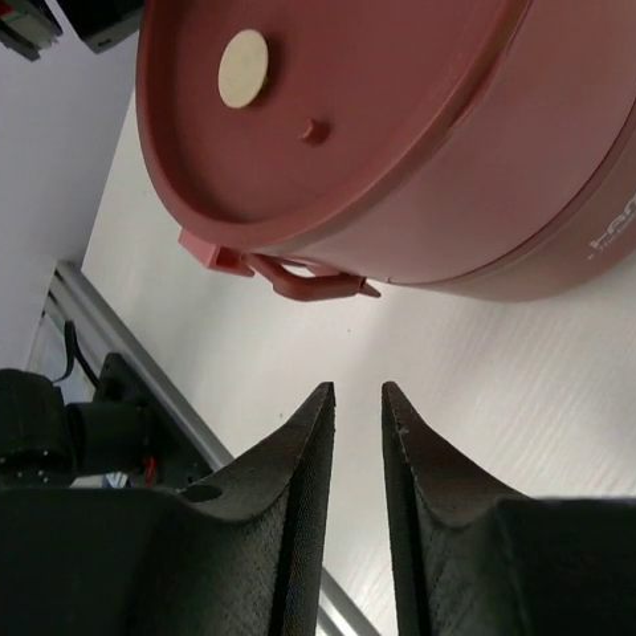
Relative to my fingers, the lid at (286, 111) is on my left.
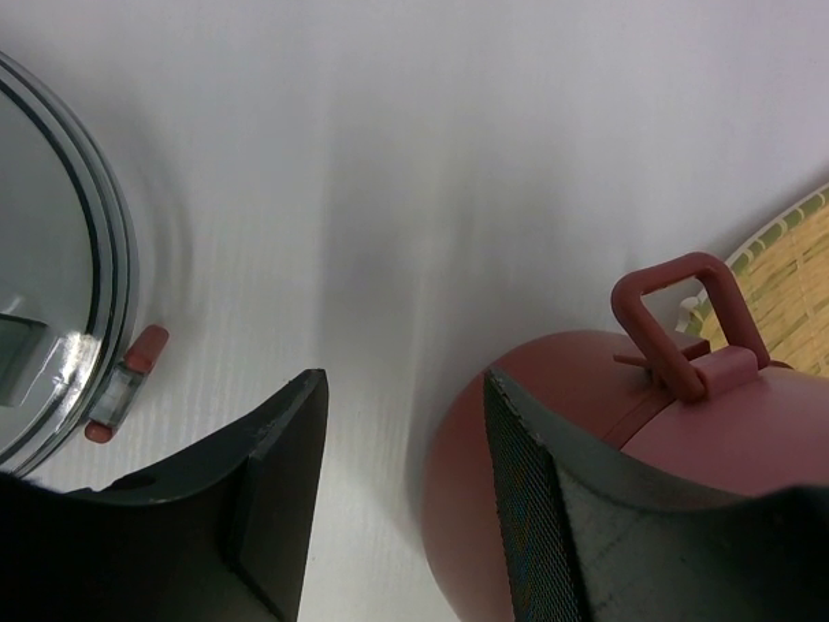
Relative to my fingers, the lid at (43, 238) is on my left.
